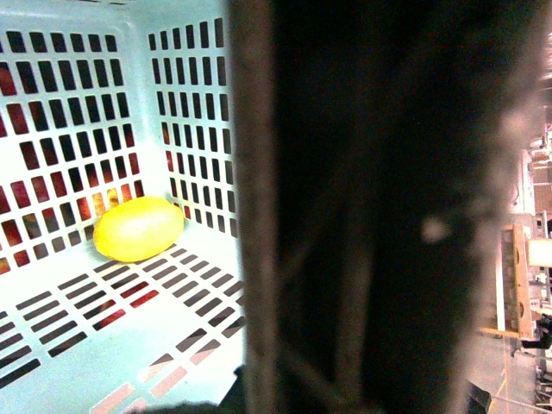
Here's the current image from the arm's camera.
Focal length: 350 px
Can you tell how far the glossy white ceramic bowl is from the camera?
Not in view.
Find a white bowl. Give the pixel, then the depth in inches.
Not visible.
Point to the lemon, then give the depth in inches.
(139, 229), 12.3 inches
